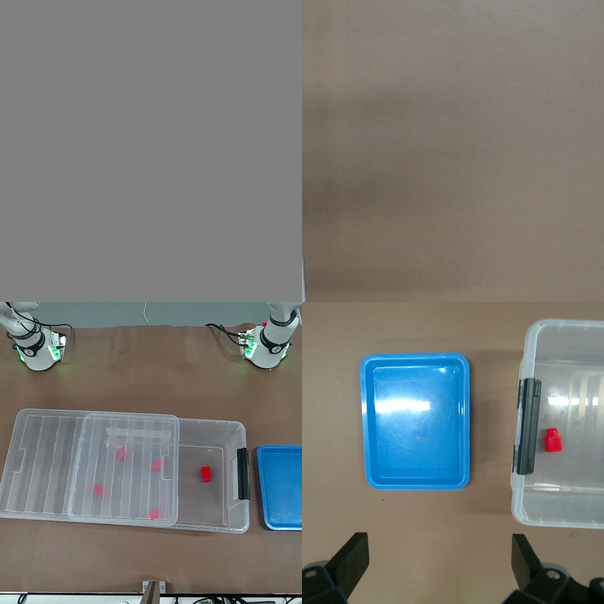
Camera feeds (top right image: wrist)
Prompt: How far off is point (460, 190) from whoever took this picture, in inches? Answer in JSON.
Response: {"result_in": 23.2}

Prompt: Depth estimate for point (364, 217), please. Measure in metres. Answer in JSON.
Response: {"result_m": 0.593}

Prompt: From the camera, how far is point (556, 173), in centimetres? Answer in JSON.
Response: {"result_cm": 59.0}

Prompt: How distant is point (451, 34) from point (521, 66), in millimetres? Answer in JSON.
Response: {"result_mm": 82}

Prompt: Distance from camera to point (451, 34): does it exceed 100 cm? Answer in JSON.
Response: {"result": false}

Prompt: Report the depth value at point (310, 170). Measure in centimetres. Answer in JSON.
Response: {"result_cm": 57.8}

